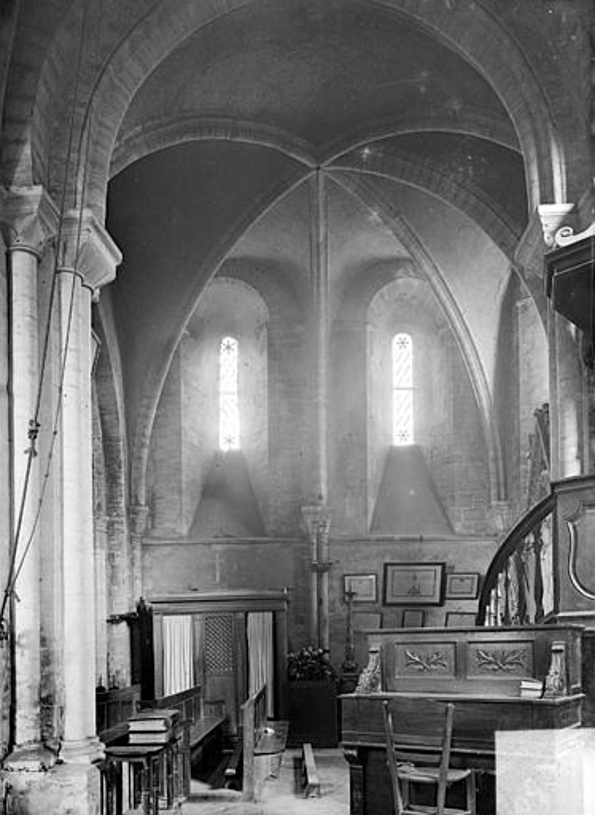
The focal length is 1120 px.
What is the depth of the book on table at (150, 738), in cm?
900.8
